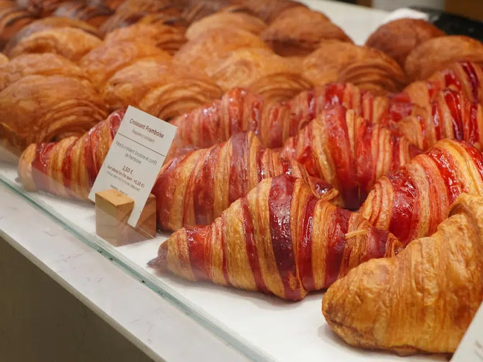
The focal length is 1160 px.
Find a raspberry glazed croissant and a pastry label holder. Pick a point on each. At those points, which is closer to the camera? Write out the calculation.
Raspberry glazed croissant: pixel (275, 243), depth: about 70.1 cm
Pastry label holder: pixel (131, 178), depth: about 78.6 cm
Compare the depths: 70.1 < 78.6
Closer to the camera: raspberry glazed croissant
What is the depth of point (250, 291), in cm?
73.2
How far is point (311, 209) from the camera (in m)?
0.713
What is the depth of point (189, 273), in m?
0.732
